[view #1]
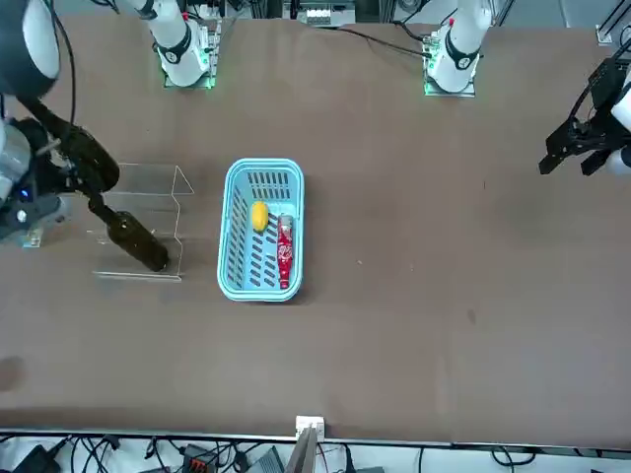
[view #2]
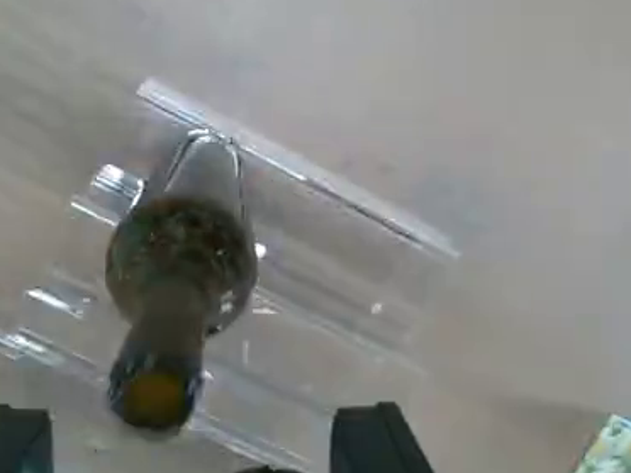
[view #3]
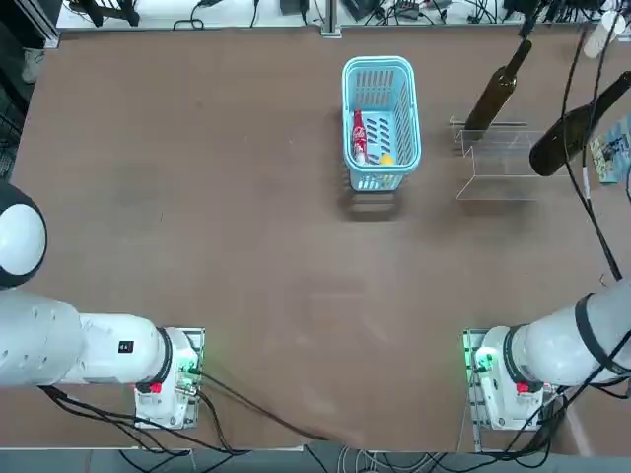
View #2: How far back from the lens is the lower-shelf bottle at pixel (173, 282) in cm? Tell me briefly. I'd estimate 25.7cm.
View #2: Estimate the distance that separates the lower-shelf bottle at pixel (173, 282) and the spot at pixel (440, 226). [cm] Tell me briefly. Straight line: 34.6cm.
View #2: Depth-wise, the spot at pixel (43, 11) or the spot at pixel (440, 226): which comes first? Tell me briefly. The spot at pixel (43, 11) is closer to the camera.
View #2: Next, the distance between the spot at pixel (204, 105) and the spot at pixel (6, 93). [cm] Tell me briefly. Just about 15.6cm.
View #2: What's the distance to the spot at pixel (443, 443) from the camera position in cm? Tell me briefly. The camera is 61.7cm from the spot at pixel (443, 443).
